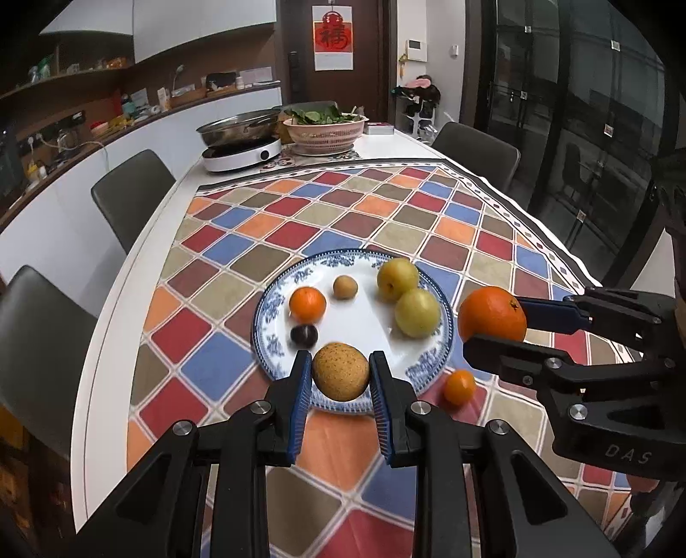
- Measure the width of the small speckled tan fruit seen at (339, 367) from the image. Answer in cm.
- 2.4 centimetres
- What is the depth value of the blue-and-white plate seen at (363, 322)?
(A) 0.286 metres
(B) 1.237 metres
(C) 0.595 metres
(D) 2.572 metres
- (A)
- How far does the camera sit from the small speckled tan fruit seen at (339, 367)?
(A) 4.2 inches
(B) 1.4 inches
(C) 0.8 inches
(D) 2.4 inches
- (A)
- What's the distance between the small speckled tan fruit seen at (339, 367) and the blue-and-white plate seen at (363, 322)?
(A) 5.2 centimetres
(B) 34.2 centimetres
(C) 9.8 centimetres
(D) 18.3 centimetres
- (D)
